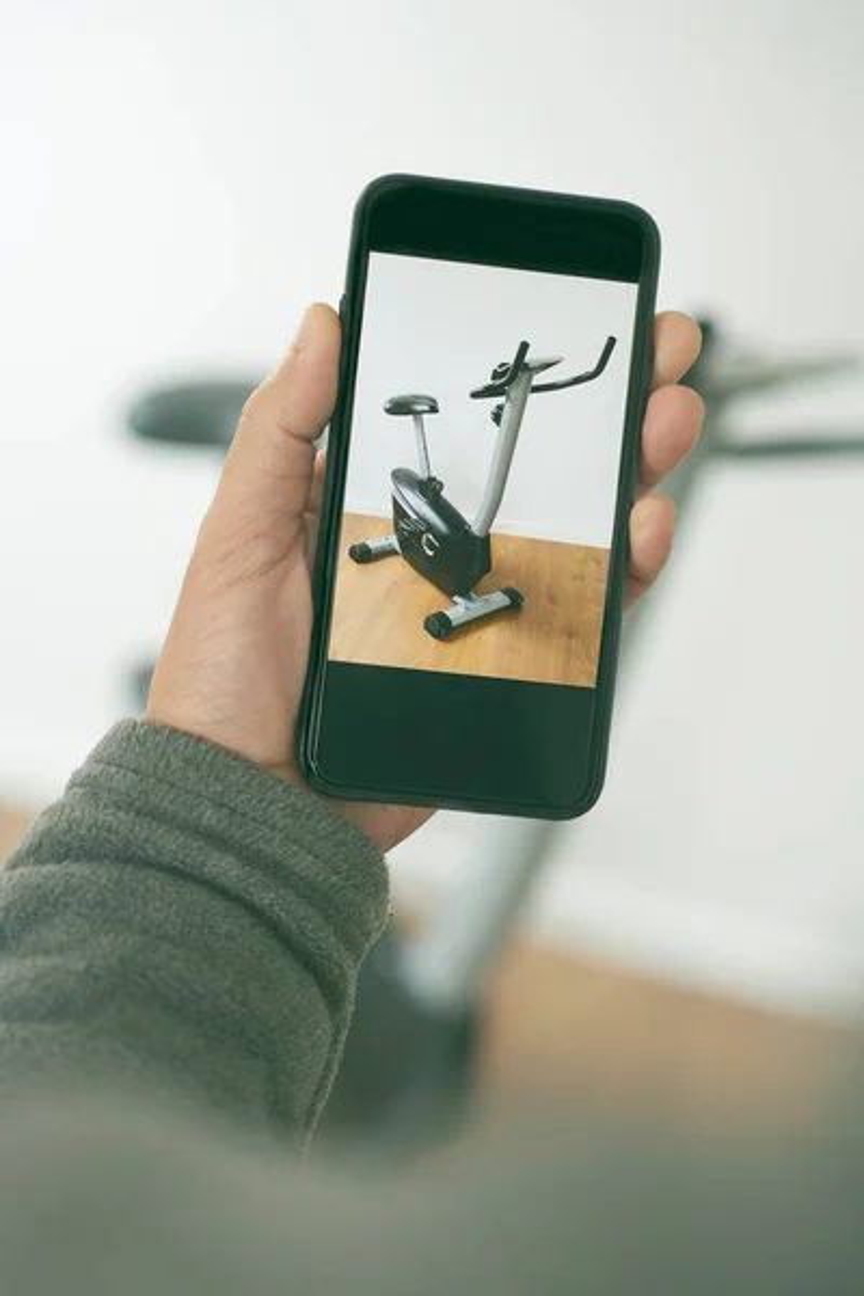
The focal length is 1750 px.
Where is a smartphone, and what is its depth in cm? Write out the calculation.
Location: (480, 495)
Edges: (446, 806), (510, 189)
Size in the image = sqrt((510 - 446)^2 + (806 - 189)^2) = 620 px
Physical size: about 14.2 cm
Depth = focal length * physical size / size in the image = 1750 * 14.2 / 620 = 40.1 cm
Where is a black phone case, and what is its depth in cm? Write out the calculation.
Location: (616, 543)
Edges: (448, 808), (513, 193)
Size in the image = sqrt((513 - 448)^2 + (808 - 193)^2) = 618 px
Physical size: about 14.2 cm
Depth = focal length * physical size / size in the image = 1750 * 14.2 / 618 = 40.2 cm
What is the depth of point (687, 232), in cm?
52.6
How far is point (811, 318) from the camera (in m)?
0.532
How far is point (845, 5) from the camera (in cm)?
51.2
